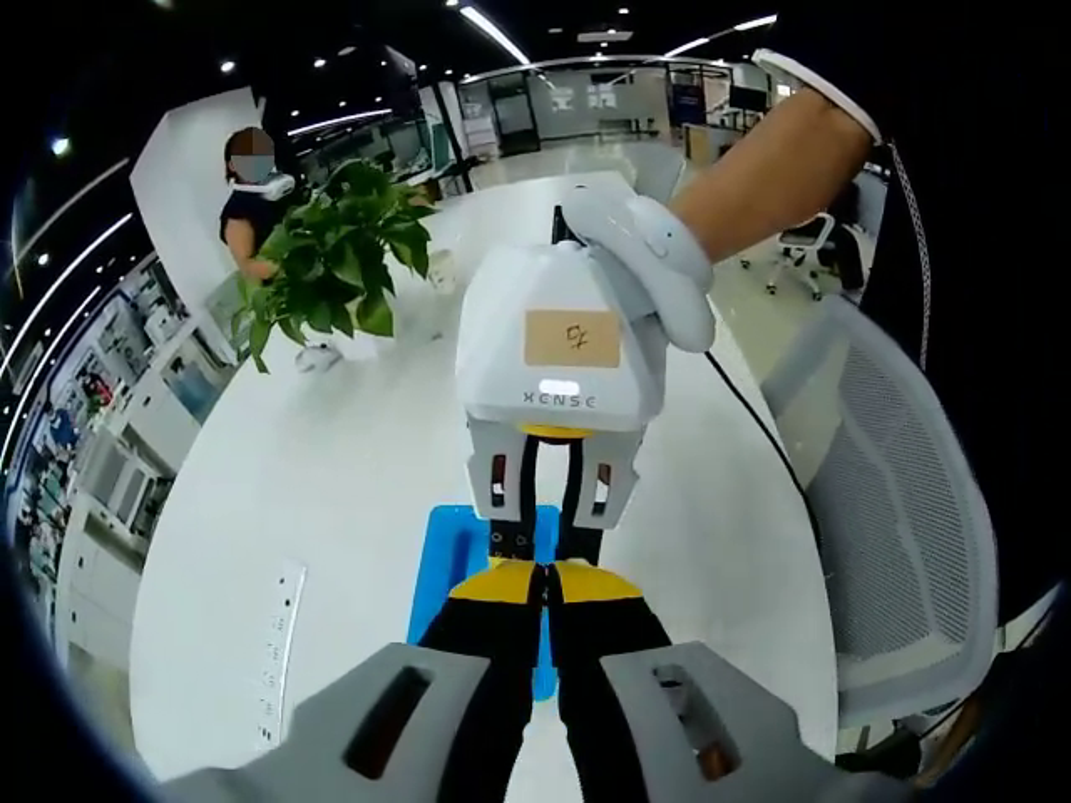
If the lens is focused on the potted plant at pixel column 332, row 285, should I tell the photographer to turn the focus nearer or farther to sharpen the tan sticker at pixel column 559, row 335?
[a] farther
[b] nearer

[b]

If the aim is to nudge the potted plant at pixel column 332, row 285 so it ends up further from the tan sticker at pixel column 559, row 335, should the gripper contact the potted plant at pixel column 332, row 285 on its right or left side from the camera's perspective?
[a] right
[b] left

[a]

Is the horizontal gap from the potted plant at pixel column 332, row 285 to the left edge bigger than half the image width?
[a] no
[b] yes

[a]

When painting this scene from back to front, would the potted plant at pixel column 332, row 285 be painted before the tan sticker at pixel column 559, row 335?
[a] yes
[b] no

[a]

